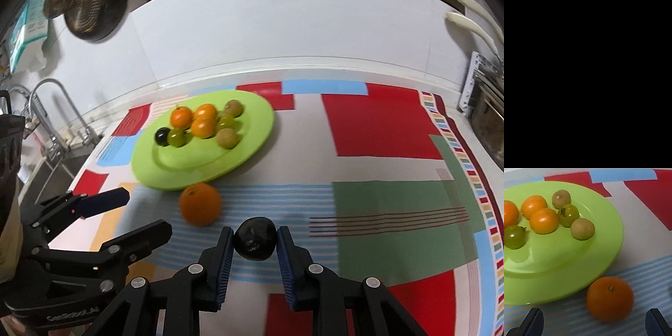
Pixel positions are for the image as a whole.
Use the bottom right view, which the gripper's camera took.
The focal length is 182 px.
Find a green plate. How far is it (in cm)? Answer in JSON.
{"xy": [549, 279], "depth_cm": 16.8}
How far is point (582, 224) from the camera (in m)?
0.20
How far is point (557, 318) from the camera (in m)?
0.16
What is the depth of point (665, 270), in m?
0.20
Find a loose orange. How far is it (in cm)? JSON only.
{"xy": [610, 299], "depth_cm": 14.2}
